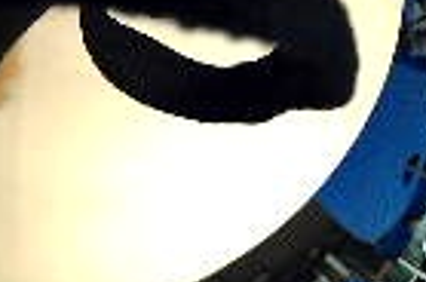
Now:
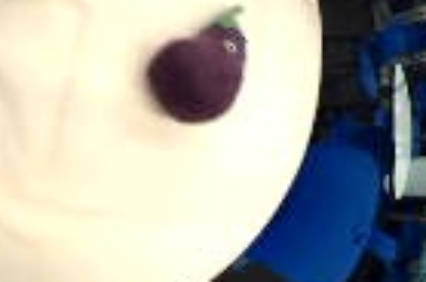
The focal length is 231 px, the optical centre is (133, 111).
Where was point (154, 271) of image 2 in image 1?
[219, 201]
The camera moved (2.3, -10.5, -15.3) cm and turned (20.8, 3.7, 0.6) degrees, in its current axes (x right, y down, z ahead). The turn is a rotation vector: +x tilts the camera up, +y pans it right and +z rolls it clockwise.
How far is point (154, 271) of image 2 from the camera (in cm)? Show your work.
Match in image 1: (219, 201)
Lens distortion: too large to triangulate
Depth ≈ 27.4 cm
